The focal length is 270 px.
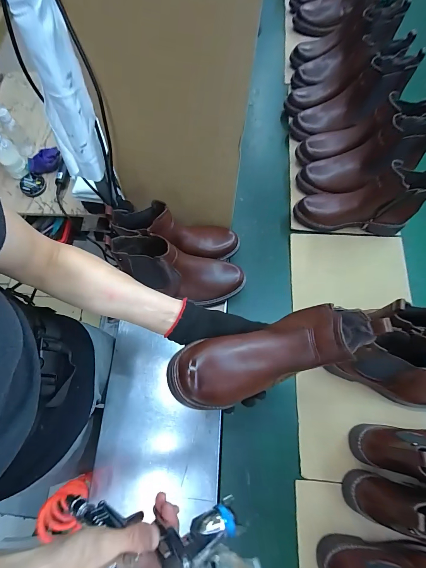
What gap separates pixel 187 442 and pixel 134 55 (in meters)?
0.621

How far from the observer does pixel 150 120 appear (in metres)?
0.484

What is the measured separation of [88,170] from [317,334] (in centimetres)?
49.5

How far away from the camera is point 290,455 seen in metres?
0.495

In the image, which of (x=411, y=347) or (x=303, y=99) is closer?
(x=411, y=347)

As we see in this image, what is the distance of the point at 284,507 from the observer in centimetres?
45.2

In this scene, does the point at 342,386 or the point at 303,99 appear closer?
the point at 342,386

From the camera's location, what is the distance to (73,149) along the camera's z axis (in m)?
0.488

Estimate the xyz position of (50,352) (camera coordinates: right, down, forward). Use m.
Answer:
(-0.222, 0.096, 0.326)

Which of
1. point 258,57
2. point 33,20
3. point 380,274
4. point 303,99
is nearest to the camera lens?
point 33,20

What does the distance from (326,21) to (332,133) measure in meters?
0.555

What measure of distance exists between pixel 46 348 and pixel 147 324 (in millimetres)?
137

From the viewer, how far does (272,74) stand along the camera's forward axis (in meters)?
1.022

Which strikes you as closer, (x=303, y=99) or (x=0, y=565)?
(x=0, y=565)

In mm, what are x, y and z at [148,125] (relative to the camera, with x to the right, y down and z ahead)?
(-117, -263, 491)

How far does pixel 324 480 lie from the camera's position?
47.4cm

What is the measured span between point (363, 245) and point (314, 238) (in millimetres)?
122

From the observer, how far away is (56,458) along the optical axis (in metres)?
0.339

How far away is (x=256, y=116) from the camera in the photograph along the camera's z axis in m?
0.910

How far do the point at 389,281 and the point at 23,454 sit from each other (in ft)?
2.798

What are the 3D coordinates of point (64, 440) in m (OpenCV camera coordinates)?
(-0.219, 0.232, 0.340)

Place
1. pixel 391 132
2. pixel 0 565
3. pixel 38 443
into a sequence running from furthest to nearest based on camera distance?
pixel 391 132
pixel 38 443
pixel 0 565

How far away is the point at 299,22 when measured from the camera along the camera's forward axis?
108.3cm
